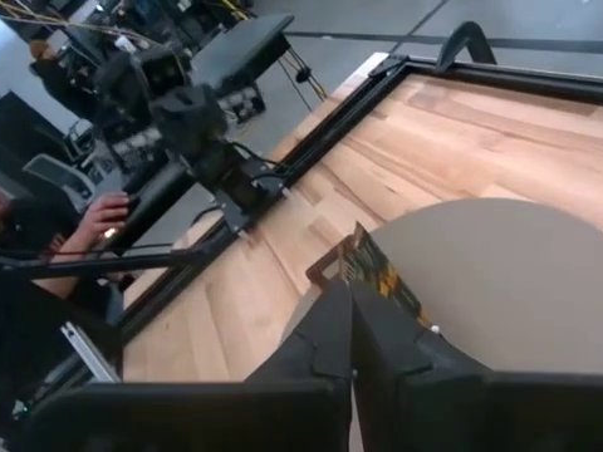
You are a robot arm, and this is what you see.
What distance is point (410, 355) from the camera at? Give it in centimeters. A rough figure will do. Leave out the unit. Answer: 7
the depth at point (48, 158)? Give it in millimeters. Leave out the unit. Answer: 3699
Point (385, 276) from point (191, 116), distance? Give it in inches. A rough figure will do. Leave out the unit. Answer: 10
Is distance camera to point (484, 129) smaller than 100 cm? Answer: yes
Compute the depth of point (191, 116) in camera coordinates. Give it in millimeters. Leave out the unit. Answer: 418
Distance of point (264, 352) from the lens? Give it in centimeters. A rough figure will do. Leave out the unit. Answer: 51
